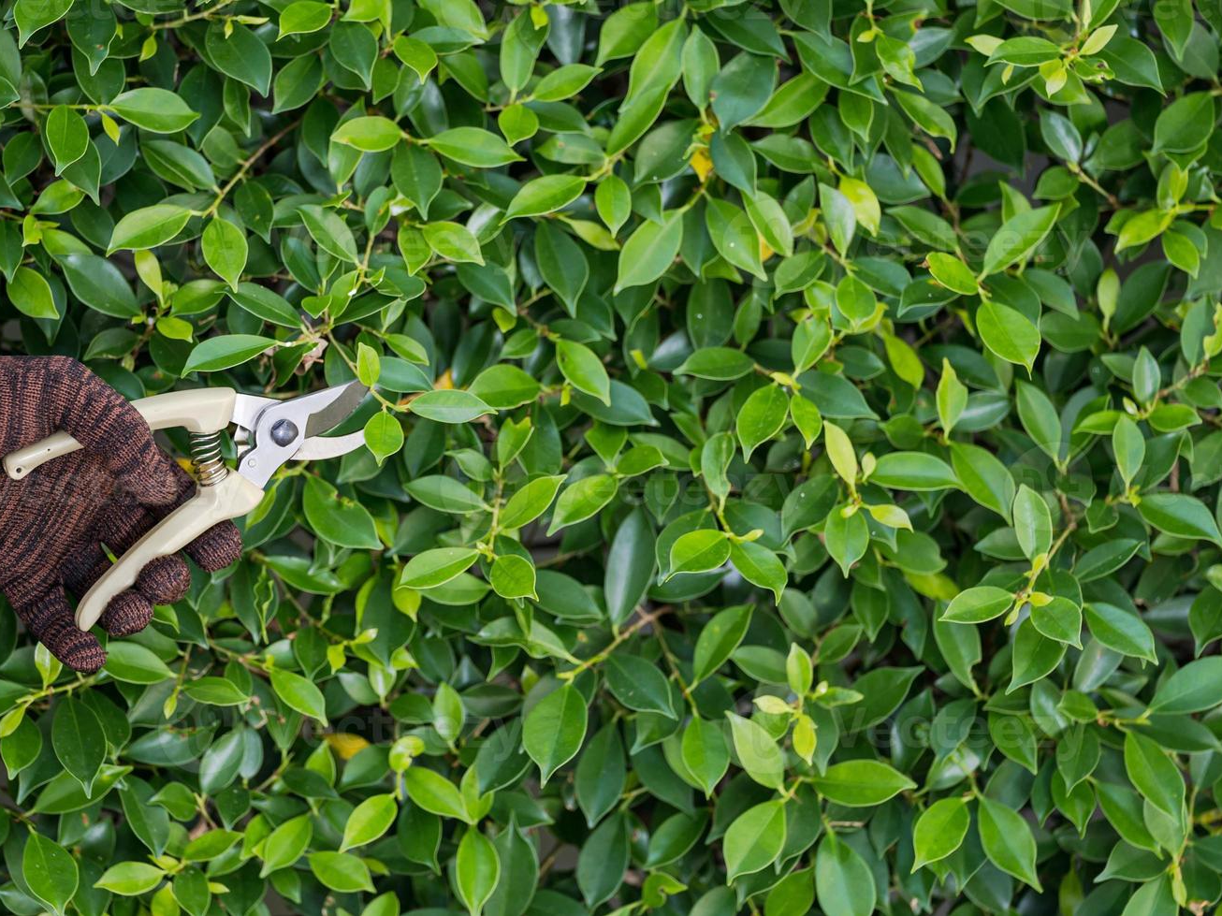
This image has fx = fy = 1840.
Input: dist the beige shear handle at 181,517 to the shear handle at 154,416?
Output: approx. 5.3 cm
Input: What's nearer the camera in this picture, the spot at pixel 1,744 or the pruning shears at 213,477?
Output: the pruning shears at 213,477
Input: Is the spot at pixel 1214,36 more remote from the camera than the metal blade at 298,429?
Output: yep
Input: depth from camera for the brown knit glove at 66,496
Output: approx. 95.8 cm
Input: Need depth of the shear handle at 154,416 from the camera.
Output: approx. 92.4 cm
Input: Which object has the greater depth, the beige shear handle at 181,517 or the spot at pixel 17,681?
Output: the spot at pixel 17,681
